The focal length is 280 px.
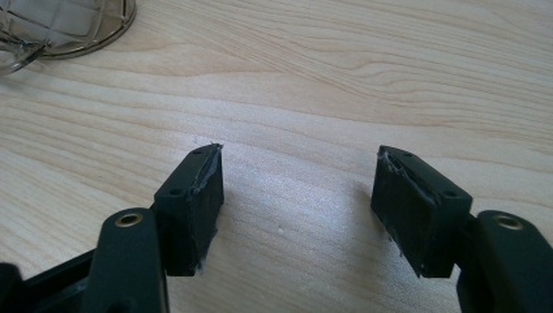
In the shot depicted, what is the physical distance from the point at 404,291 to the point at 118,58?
163mm

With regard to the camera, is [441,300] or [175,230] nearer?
[175,230]

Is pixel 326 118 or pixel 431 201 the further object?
pixel 326 118

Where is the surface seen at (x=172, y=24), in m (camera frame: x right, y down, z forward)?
(-0.057, -0.074, 0.157)

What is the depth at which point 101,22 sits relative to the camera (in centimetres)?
14.0

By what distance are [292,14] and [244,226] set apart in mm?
124

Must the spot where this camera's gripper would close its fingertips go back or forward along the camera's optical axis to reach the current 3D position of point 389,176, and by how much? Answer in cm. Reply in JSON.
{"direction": "back", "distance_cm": 2.9}

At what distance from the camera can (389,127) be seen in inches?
4.92

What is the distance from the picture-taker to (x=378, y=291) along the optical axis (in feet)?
0.30

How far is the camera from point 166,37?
0.15 meters

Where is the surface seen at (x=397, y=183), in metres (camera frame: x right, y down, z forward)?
(0.034, 0.008, 0.080)

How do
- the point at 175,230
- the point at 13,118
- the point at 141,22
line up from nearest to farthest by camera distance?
the point at 175,230
the point at 13,118
the point at 141,22

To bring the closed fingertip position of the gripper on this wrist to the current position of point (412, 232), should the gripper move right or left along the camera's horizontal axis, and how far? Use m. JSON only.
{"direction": "right", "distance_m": 0.027}

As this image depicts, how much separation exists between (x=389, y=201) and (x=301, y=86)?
7.3 cm

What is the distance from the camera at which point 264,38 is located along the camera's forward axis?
0.500 feet

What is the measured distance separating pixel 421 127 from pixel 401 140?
0.01 metres

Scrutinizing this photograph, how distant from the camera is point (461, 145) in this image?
0.12 m

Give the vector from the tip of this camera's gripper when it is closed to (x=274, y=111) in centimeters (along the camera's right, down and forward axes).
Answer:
(-1.0, -2.7, 1.6)

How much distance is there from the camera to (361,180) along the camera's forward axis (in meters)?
0.11

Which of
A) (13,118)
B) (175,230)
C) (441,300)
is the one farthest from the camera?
(13,118)

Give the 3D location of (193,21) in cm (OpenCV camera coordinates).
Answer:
(-4.6, -7.6, 15.8)

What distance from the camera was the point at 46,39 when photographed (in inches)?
5.19

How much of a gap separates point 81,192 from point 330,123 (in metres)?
0.10

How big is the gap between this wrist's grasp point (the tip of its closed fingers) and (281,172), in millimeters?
7

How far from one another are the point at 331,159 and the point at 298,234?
0.03 m

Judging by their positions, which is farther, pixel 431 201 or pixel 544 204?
pixel 544 204

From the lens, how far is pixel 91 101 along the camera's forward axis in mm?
130
